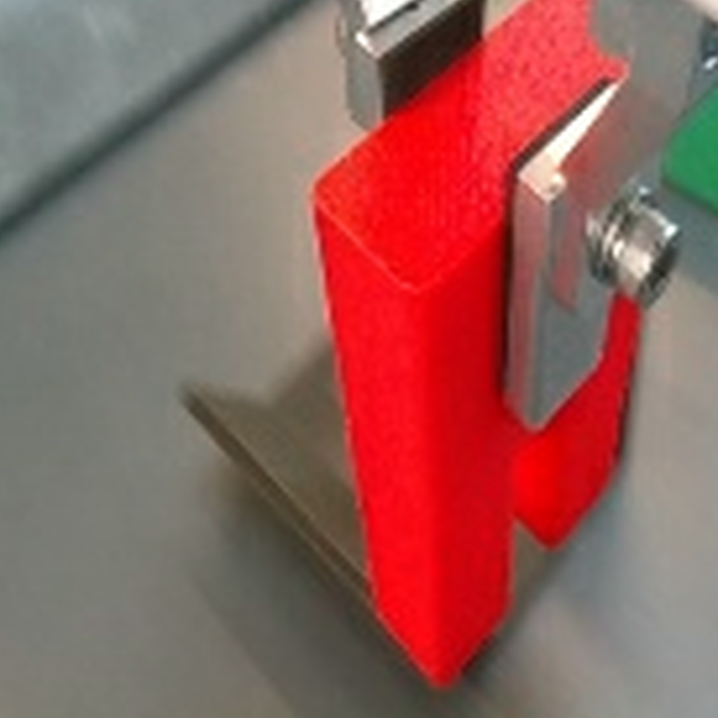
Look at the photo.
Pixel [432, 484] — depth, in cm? around 14.6 cm
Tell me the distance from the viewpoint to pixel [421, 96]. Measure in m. around 0.142 m
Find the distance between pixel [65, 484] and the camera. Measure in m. around 0.335 m
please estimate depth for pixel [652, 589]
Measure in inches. around 10.5 in
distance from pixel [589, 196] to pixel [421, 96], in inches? around 1.5 in
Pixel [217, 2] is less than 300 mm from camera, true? no
